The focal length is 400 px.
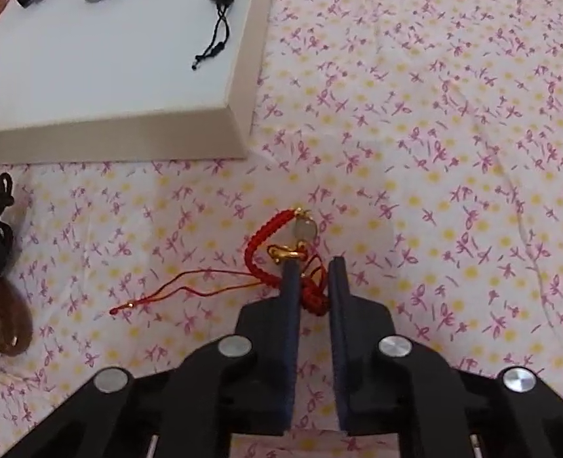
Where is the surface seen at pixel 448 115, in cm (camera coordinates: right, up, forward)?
(7.1, 4.7, 15.7)

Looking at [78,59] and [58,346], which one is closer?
[58,346]

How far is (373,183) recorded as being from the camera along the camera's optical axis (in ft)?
0.500

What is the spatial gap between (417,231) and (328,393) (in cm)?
6.6

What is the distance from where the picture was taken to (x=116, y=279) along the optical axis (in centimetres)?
15.4

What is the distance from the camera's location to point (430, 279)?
0.136 metres

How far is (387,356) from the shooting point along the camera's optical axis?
77 mm

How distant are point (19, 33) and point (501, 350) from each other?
355 millimetres

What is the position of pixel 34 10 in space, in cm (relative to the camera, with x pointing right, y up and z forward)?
(-20.3, 16.2, 24.3)

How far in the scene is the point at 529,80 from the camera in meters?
0.157

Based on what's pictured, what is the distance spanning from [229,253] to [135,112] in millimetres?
62

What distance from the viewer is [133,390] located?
7.2 cm

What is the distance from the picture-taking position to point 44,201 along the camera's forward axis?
0.174m

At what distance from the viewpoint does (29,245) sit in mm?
167

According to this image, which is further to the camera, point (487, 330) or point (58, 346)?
point (58, 346)

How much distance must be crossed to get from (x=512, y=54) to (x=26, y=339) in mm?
267

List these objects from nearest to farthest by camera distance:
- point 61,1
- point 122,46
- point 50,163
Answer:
point 50,163 < point 122,46 < point 61,1

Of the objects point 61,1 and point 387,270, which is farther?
point 61,1

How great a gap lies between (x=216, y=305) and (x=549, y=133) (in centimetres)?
15.7

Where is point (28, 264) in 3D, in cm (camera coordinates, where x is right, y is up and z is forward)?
(-11.9, -2.1, 16.3)

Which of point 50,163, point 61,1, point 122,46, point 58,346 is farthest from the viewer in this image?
point 61,1

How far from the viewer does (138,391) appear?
0.074 metres
